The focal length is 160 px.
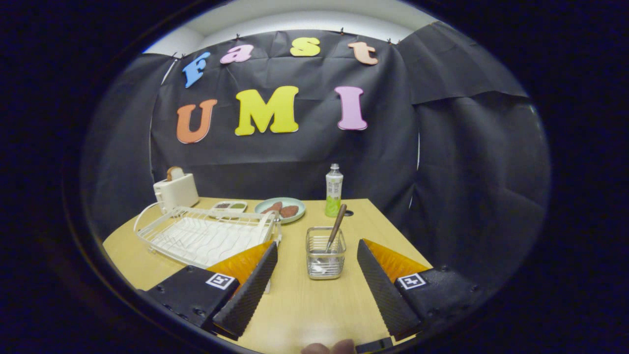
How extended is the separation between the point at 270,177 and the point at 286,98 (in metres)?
0.494

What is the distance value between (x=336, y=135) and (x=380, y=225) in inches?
21.29

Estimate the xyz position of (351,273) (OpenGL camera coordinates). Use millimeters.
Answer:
(70, -231, -284)

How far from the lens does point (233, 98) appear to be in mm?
663

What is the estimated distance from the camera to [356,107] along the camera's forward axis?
74.3cm

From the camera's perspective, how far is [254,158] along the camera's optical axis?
77.3cm

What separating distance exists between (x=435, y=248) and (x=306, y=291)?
2.492 feet

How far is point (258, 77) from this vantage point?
2.134 feet

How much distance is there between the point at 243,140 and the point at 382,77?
0.894 m

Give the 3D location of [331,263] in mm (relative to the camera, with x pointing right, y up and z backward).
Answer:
(24, -187, -271)

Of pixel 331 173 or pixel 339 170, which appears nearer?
pixel 331 173

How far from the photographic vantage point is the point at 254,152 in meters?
0.766

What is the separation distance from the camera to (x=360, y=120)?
2.501 ft

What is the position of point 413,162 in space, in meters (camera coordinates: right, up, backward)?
(0.548, 0.126, -0.801)

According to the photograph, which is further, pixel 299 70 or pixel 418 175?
pixel 418 175

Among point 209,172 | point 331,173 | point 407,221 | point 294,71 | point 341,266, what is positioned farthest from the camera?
point 407,221

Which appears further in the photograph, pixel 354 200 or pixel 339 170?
pixel 339 170

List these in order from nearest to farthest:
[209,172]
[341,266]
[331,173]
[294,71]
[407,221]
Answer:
[341,266], [331,173], [294,71], [209,172], [407,221]

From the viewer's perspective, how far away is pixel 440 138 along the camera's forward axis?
595mm

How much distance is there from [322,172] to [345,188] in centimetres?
15.9

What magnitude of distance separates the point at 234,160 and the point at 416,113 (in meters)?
1.094

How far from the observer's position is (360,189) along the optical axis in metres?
0.857

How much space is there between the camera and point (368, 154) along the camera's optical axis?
0.811m
